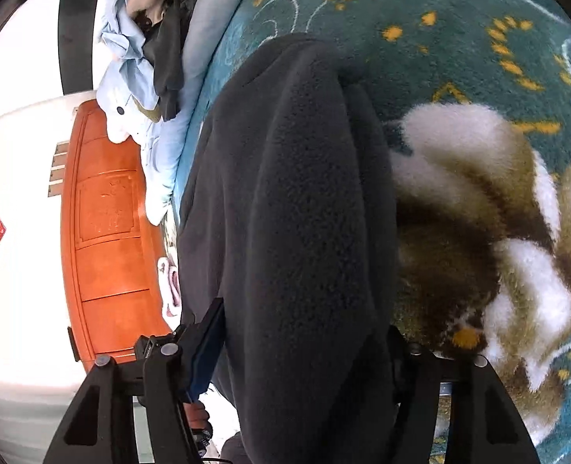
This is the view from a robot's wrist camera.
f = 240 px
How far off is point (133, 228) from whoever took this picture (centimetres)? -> 90.0cm
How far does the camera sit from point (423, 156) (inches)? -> 2.7in
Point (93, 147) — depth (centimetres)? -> 85.4cm
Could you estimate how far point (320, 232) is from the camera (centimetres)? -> 6.6cm
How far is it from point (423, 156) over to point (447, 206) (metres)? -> 0.019m
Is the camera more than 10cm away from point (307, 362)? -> No
